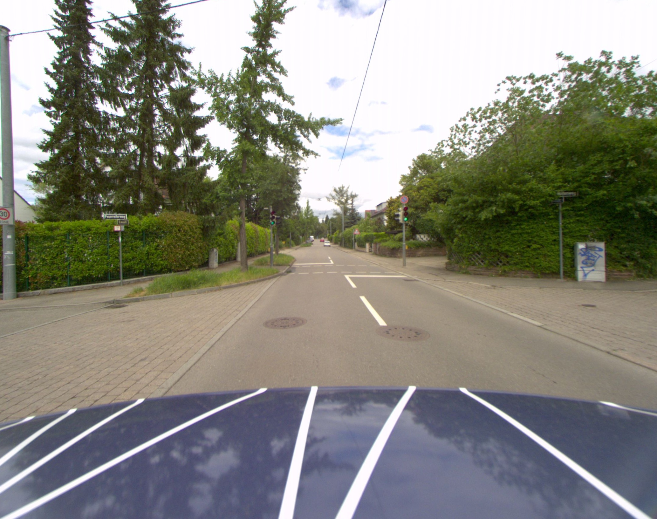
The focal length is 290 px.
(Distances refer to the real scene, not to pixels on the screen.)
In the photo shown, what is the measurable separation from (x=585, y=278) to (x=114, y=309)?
13950 mm

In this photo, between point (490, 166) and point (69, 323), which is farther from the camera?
point (490, 166)

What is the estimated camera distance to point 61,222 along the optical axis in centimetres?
1087

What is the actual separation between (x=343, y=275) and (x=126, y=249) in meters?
9.14

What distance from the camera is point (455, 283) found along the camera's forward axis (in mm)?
10598

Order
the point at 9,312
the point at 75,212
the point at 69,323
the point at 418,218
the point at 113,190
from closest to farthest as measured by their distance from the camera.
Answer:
the point at 69,323, the point at 9,312, the point at 75,212, the point at 113,190, the point at 418,218

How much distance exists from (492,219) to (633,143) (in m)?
3.80

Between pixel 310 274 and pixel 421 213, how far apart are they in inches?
521

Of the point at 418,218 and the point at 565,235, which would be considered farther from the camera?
the point at 418,218

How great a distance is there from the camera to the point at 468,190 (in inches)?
479

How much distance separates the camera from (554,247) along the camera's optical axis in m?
9.54

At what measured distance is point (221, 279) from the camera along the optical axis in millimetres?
11428

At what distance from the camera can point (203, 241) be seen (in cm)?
1490

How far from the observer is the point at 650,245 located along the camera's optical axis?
28.4ft

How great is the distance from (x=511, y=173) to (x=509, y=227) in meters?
1.81

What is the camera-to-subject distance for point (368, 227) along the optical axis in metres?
46.0

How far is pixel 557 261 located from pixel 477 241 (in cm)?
243

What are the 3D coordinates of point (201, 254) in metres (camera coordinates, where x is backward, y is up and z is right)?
(-14.40, 0.29, -6.51)

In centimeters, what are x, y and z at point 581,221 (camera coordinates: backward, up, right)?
(-915, 116, 765)

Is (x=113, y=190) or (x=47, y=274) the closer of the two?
(x=47, y=274)

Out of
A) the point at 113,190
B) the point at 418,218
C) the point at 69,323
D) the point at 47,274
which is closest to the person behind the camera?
the point at 69,323

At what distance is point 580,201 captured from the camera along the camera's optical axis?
9.40 metres

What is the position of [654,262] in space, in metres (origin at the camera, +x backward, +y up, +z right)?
(-8.75, -0.07, 9.26)
